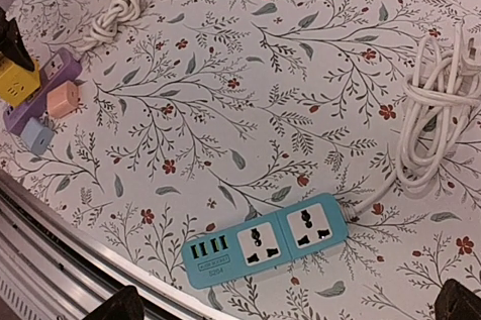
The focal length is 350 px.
If a vertical line swept across the image from left to right, which would it hit last: the teal power strip at pixel x=267, y=240 or the plug at pixel x=476, y=51?
the plug

From the camera's view, the plug at pixel x=476, y=51 is not on which side of the teal power strip at pixel x=267, y=240: right or left?
left

